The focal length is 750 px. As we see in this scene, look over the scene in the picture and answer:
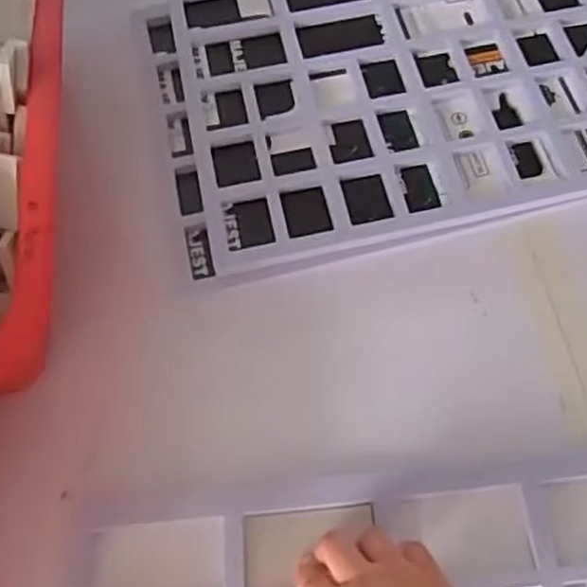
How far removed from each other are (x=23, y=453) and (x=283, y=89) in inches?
14.94

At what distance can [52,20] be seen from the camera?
1.943ft

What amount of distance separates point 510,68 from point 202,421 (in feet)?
1.41

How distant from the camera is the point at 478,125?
65.8 cm

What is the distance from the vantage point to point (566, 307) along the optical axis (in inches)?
23.58

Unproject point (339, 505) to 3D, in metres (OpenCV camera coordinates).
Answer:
(0.033, 0.145, 0.529)

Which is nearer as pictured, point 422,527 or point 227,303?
point 422,527

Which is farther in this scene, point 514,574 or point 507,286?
point 507,286

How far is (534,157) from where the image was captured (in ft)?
2.10

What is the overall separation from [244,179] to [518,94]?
265mm

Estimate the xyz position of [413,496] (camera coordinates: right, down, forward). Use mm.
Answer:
(86, 144, 541)

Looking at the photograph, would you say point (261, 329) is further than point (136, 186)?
No

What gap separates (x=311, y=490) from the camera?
1.775 ft

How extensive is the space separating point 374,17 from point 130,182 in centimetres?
29.5

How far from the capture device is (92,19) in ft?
2.45

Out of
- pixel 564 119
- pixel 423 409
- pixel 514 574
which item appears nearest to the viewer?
pixel 514 574

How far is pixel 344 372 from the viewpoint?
0.58 metres

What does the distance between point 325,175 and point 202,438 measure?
0.24 meters

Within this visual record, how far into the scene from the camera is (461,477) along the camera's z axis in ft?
1.77

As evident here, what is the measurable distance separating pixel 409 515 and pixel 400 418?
7.0cm

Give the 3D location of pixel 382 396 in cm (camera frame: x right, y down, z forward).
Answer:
(6.9, 7.7, 57.3)

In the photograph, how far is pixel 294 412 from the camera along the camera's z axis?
0.56 m

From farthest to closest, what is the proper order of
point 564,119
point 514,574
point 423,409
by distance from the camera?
1. point 564,119
2. point 423,409
3. point 514,574
